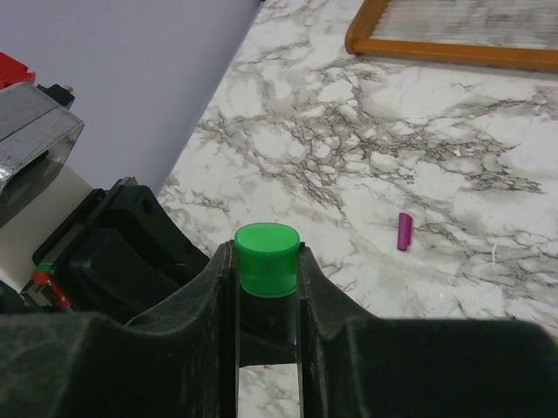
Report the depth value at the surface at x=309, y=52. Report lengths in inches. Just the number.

22.2

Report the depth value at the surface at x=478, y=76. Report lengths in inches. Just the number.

15.7

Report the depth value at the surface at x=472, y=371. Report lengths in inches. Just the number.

1.2

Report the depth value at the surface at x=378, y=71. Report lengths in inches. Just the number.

18.8

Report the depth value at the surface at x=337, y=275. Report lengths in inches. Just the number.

16.1

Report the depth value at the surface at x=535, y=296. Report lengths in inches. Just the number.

12.0

